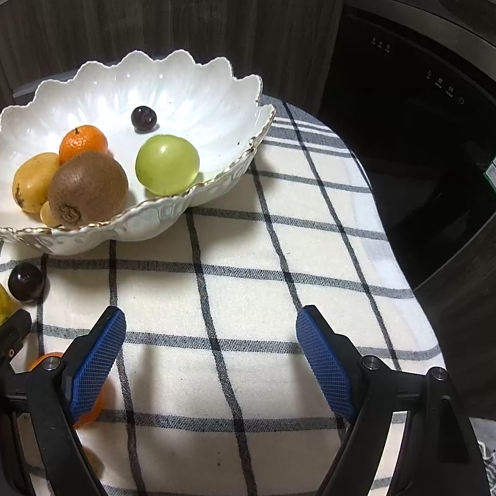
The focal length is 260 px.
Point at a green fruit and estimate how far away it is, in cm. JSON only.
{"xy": [167, 162], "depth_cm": 17.7}
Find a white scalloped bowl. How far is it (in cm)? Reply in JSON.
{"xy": [200, 104], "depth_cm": 26.1}
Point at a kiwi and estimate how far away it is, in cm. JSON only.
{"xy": [89, 189], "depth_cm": 15.2}
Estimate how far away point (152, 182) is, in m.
0.185
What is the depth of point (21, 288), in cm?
14.8
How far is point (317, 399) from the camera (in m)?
0.127
